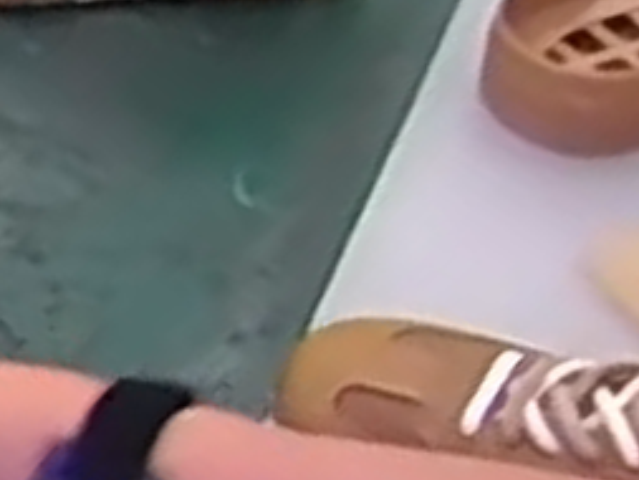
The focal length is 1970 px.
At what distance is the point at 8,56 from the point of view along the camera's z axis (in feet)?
2.881

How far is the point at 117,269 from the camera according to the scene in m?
0.757

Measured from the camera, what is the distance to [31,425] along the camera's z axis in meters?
0.498

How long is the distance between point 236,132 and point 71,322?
132 millimetres

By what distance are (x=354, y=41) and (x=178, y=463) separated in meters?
0.415

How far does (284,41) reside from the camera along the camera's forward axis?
87.3cm

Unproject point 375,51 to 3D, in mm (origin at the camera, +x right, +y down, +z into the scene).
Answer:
(24, -83, 875)

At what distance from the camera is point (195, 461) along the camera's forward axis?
1.603ft

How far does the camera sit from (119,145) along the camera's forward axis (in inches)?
32.73

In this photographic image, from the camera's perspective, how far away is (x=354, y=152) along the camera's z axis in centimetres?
83.0

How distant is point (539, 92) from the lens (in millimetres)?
725

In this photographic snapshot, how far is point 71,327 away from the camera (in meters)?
0.738

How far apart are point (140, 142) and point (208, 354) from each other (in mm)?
135

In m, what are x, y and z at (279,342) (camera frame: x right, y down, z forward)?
(-0.015, 0.038, 0.736)

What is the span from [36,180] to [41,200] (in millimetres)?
14

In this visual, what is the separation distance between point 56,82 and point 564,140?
243 millimetres

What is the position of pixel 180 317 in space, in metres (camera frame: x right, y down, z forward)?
(-0.052, 0.029, 0.738)
